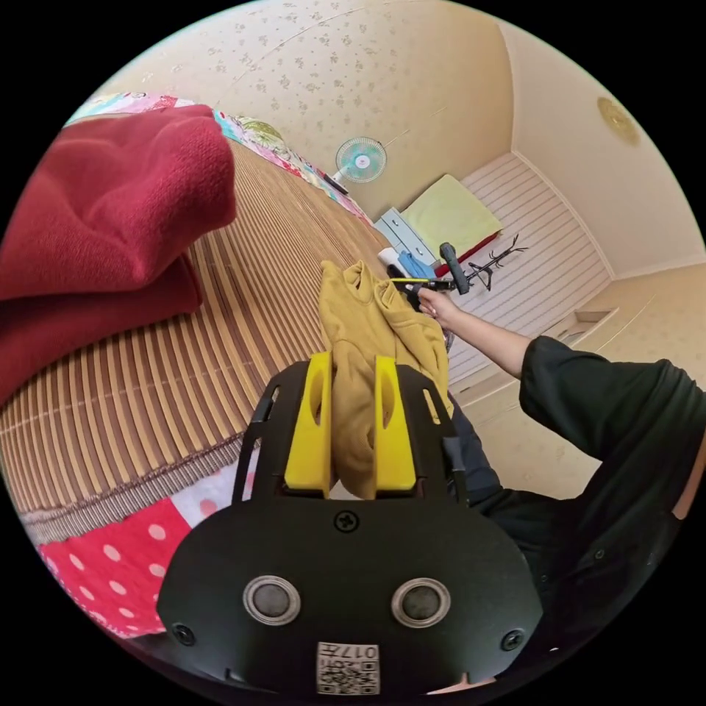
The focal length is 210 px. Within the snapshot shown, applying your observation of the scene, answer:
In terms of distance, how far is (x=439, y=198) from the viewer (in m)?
2.288

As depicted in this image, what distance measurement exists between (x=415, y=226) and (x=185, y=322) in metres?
3.230

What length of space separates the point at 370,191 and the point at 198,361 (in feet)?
9.670

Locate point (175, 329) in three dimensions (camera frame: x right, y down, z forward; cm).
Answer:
(-14.7, -2.5, 12.7)

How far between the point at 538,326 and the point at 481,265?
125.4cm

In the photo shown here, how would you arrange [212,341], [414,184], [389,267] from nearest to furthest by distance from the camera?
[212,341], [389,267], [414,184]

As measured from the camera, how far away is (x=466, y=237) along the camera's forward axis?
7.534 feet

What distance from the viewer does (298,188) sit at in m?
0.651

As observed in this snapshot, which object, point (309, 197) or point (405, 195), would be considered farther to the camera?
point (405, 195)

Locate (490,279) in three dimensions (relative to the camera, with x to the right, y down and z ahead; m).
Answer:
(1.917, -1.163, 2.465)

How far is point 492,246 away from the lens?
237.2cm

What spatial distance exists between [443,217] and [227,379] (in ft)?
10.733

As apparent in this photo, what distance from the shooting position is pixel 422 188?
236.0cm

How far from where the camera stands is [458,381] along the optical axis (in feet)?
10.437

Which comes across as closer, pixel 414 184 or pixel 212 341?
pixel 212 341

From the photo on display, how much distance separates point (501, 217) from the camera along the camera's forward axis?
218.1 cm

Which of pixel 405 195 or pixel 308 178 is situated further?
pixel 405 195

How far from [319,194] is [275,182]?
0.422m

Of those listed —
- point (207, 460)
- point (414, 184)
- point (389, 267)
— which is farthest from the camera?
point (414, 184)

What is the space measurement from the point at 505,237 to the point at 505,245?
0.391 ft

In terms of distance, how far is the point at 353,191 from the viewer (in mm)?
2017

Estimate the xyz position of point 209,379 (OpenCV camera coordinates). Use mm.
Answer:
(-114, 14, 135)

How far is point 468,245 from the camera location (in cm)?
231.9
